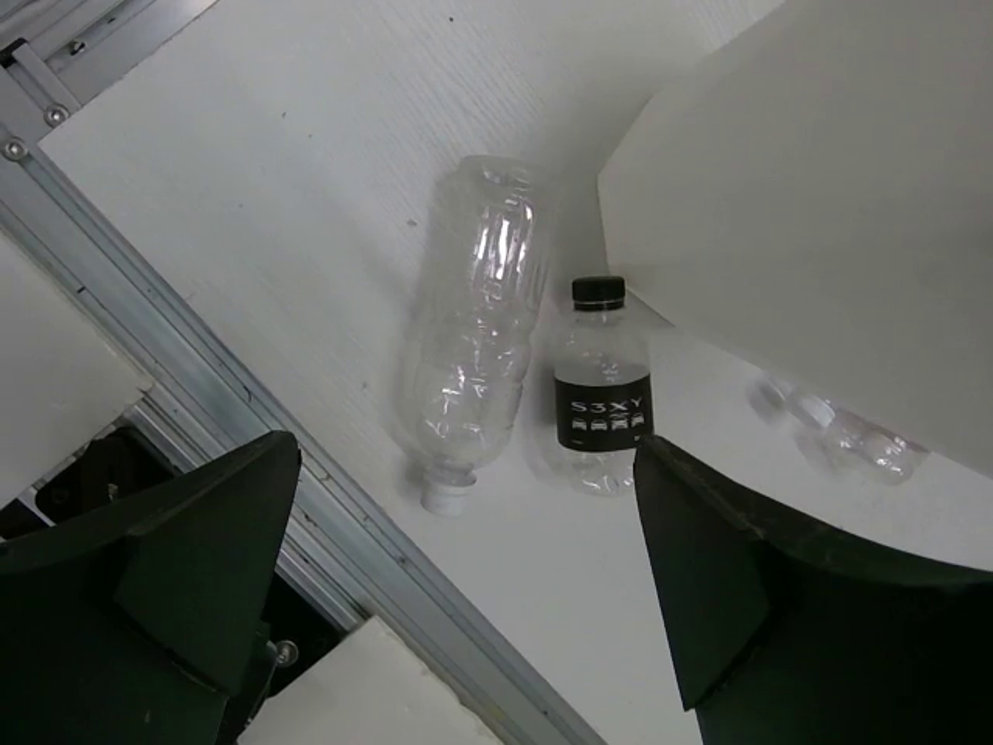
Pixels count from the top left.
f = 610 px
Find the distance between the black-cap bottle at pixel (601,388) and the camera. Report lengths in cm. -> Maybe 36.2 cm.
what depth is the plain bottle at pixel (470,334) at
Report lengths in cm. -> I'd estimate 39.5 cm.
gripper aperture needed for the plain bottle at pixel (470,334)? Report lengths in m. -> I'd say 0.070 m.
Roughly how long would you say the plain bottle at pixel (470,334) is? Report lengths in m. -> Best guess, 0.223 m.
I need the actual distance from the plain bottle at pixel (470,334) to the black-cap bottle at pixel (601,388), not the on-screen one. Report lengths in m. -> Straight line: 0.091 m.
